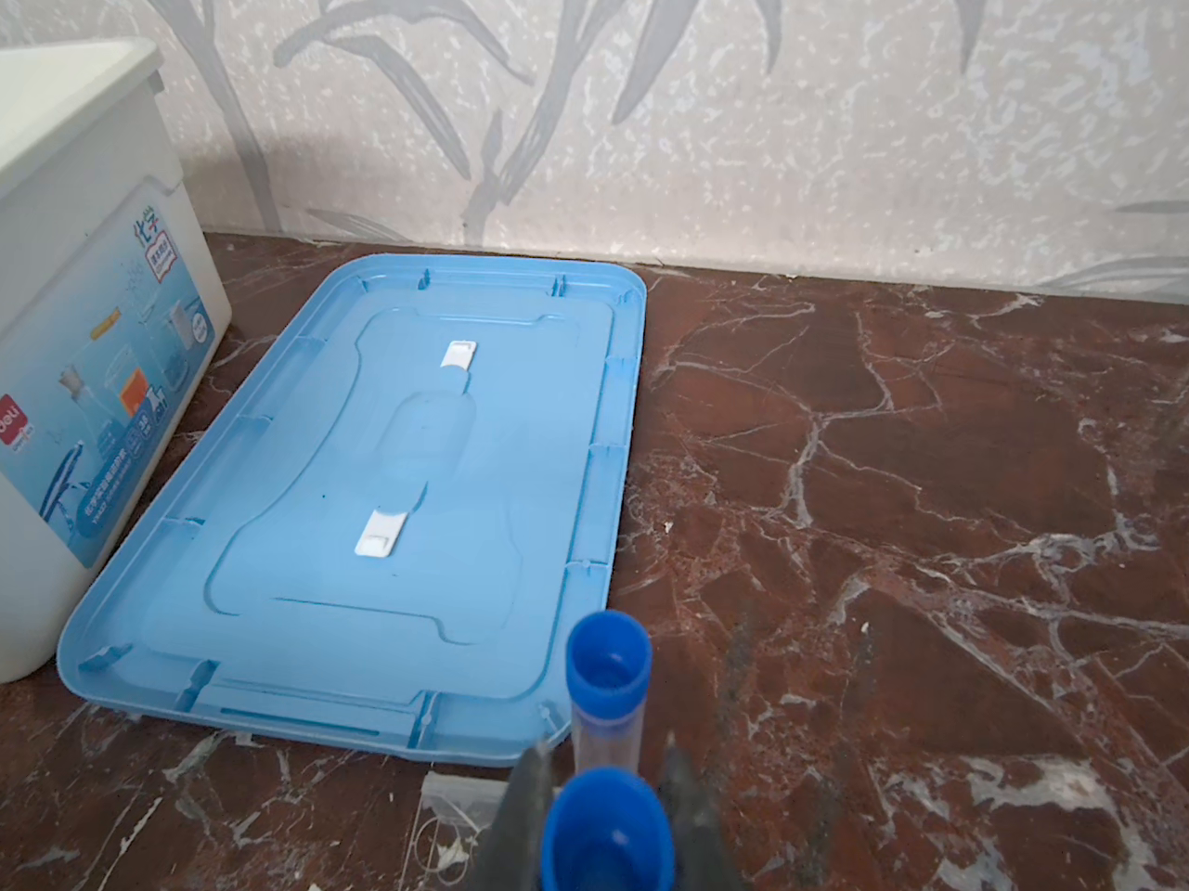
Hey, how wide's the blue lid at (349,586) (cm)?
24.9 cm
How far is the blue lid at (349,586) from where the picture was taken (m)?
0.310 m
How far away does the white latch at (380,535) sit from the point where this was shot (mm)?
328 mm
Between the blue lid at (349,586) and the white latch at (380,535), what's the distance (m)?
0.028 m
